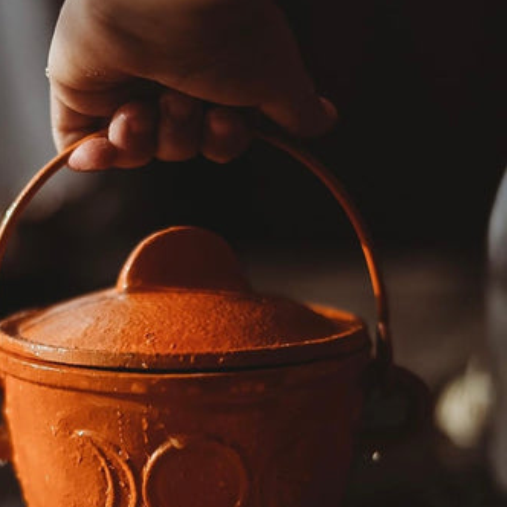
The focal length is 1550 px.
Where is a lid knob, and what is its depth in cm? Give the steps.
Position in the image: (184, 263)
Edge pixels: (125, 263), (238, 264)
Size in pixels = √((238 − 125)² + (264 − 263)²) = 113 px
Real size ≈ 3.5 cm
Distance = focal length × real size / size in pixels = 1550 × 3.5 / 113 = 48.0 cm
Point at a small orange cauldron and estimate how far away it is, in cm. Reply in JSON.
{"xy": [173, 417], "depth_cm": 46.2}
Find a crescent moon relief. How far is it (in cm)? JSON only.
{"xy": [113, 486], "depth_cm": 47.4}
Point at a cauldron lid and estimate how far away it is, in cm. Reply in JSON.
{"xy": [182, 318], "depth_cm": 46.8}
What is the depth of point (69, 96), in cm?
47.8
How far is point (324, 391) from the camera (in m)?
0.471
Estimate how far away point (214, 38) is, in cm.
43.7
